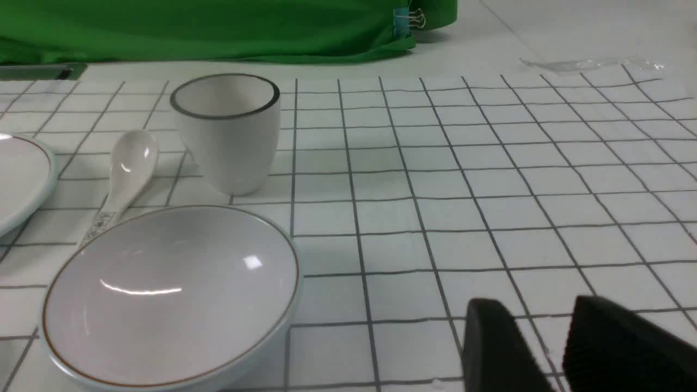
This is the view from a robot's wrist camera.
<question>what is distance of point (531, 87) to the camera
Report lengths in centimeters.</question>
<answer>57.0 cm or so.</answer>
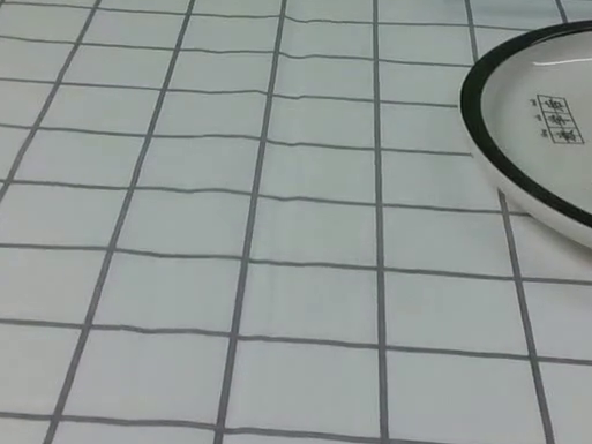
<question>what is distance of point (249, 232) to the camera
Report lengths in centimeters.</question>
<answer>37.6 cm or so.</answer>
